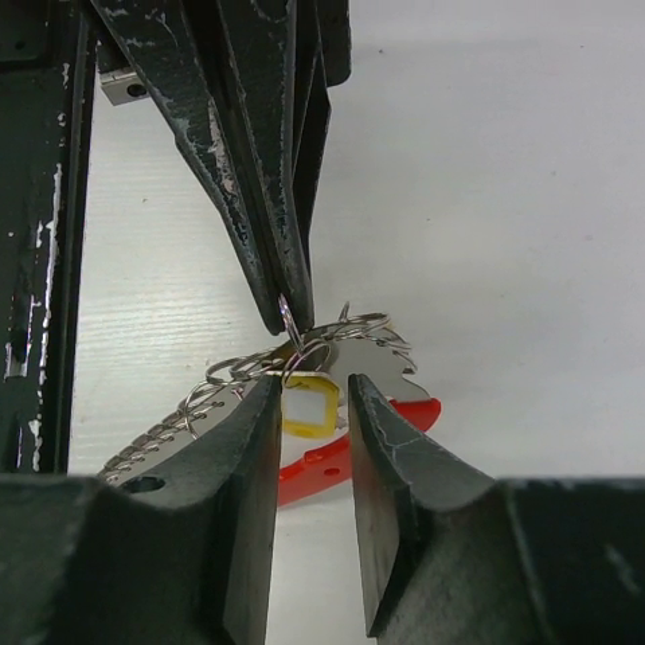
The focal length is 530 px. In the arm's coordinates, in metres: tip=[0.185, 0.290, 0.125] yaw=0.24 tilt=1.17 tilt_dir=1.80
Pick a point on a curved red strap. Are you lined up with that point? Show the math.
Curved red strap: pixel (324, 466)
Spot straight below the gripper: (315, 387)
Error right in the picture ≈ 0.005 m
Error up in the picture ≈ -0.022 m
Picture right, in the arm's axes = (cos(yaw), sin(yaw)) = (cos(0.24), sin(0.24)) = (0.971, 0.238)
Picture up, in the arm's axes = (-sin(yaw), cos(yaw)) = (-0.238, 0.971)
Move = error right · picture right + error up · picture up = 0.005 · (0.971, 0.238) + (-0.022) · (-0.238, 0.971) = (0.010, -0.020) m
New position = tip + move = (0.185, 0.290) + (0.010, -0.020) = (0.195, 0.270) m
Length of the move = √(0.010² + (-0.020)²) = 0.022 m
Lined up (within 0.02 m)? 0.022 ≥ 0.02, so no
